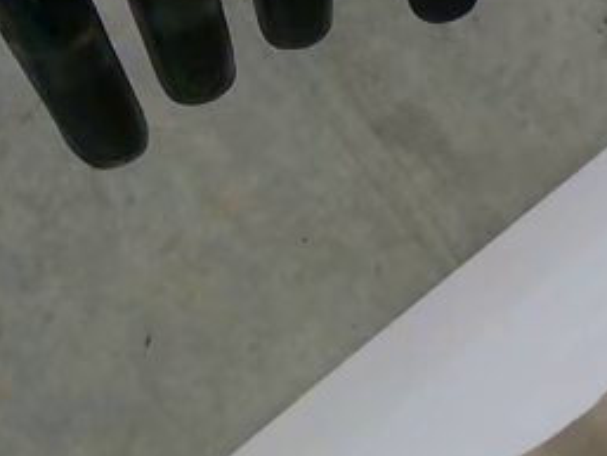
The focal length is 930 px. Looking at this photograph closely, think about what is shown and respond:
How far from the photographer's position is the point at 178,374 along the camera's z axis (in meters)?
0.675

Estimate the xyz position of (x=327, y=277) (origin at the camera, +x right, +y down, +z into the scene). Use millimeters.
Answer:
(18, 37, 691)

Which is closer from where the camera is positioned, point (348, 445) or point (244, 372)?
point (348, 445)

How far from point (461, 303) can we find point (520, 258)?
0.160ft

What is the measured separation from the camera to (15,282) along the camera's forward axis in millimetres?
659

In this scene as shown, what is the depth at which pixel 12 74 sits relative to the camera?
65.9 cm

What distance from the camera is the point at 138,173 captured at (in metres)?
0.670

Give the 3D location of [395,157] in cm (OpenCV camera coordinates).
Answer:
(6.9, -5.1, 69.7)

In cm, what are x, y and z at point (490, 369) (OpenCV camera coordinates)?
(9.3, 7.0, 45.3)

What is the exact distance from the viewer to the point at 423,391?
19.55 inches

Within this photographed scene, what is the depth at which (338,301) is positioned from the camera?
0.692 meters

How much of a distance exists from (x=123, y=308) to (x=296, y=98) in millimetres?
190

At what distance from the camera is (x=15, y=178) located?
0.659 m

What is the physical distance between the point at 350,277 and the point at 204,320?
11.0 cm

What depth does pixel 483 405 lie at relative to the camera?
41.9 centimetres

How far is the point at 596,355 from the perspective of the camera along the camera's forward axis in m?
0.382

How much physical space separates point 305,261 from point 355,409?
15.8cm

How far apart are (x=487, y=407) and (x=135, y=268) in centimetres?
32.7

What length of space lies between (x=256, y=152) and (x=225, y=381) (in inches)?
6.47
